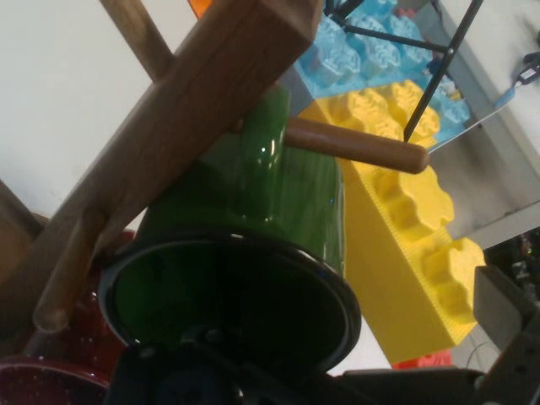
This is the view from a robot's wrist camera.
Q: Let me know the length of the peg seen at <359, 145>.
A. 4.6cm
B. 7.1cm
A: A
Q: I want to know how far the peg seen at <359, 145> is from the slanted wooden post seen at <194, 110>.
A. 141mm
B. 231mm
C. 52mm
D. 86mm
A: C
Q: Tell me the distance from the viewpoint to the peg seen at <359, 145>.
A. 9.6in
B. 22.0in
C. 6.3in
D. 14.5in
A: C
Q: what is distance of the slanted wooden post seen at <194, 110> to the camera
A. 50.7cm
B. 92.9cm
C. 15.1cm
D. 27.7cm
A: C
